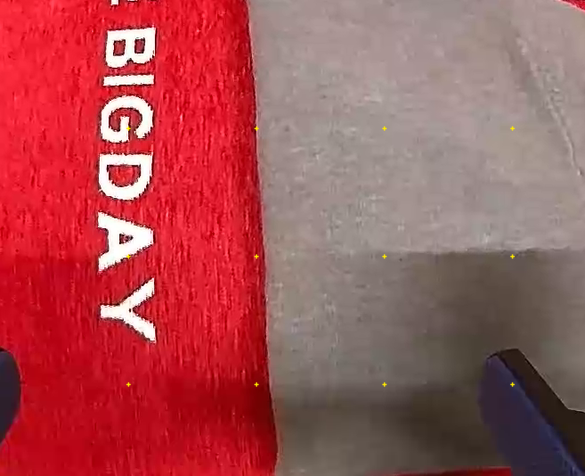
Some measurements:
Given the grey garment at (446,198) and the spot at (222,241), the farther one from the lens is the spot at (222,241).
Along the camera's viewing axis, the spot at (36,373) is 0.302 meters out.
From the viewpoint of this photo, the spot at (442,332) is 0.253 meters away.
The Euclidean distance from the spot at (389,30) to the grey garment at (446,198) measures 0.092 meters.
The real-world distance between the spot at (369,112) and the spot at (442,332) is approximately 0.110 meters.
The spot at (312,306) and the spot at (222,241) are 0.076 meters apart.
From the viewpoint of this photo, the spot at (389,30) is 0.270 meters away.
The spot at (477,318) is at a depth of 0.253 meters.
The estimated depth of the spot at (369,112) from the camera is 0.259 meters.
